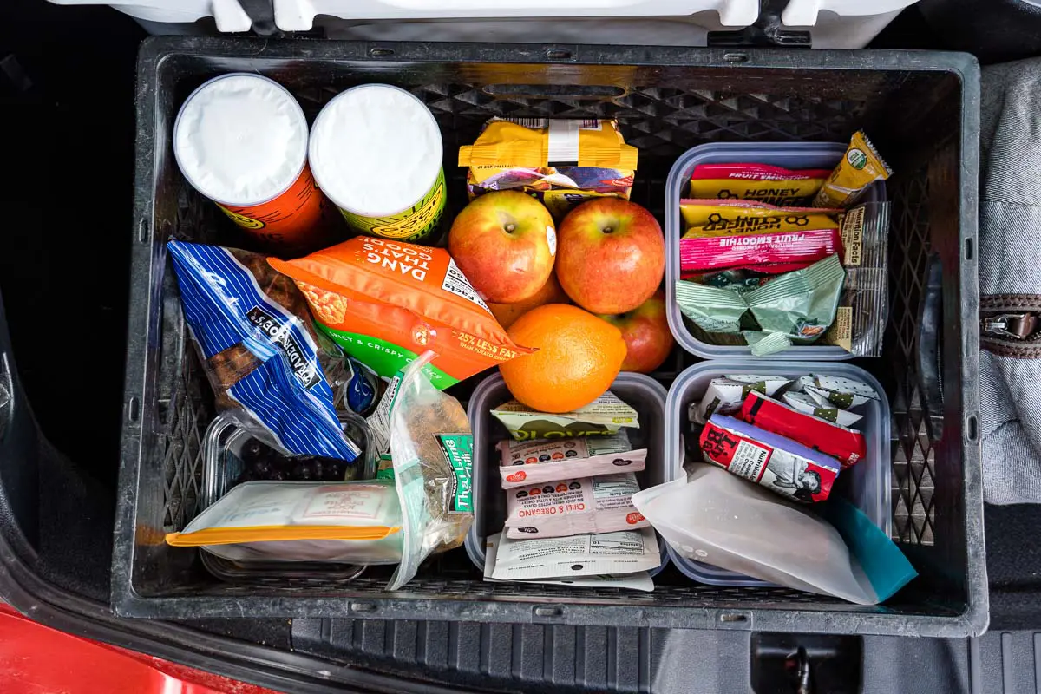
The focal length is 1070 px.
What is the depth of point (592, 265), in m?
0.814
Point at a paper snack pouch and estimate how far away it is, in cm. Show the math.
Position in the image: (400, 307)
Edges: (269, 259), (529, 353)
Apparent size = sqrt((529 - 269)**2 + (353 - 259)**2) = 276 px
Physical size ~ 19.9 cm
Depth = focal length * physical size / apparent size = 1070 * 19.9 / 276 = 77.1 cm
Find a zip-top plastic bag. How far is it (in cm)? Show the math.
Position in the image: (775, 537)
Edges: (633, 495), (914, 577)
Apparent size = sqrt((914 - 633)**2 + (577 - 495)**2) = 293 px
Physical size ~ 21.4 cm
Depth = focal length * physical size / apparent size = 1070 * 21.4 / 293 = 78.2 cm
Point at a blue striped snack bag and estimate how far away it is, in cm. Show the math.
Position in the image: (258, 348)
Edges: (193, 244), (324, 455)
Apparent size = sqrt((324 - 193)**2 + (455 - 244)**2) = 248 px
Physical size ~ 18.0 cm
Depth = focal length * physical size / apparent size = 1070 * 18.0 / 248 = 77.7 cm
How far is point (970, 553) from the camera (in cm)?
70.8
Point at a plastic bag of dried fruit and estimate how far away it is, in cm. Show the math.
Position in the image: (428, 468)
Edges: (415, 574), (427, 351)
Apparent size = sqrt((427 - 415)**2 + (574 - 351)**2) = 223 px
Physical size ~ 16.3 cm
Depth = focal length * physical size / apparent size = 1070 * 16.3 / 223 = 78.2 cm
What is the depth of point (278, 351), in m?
0.768
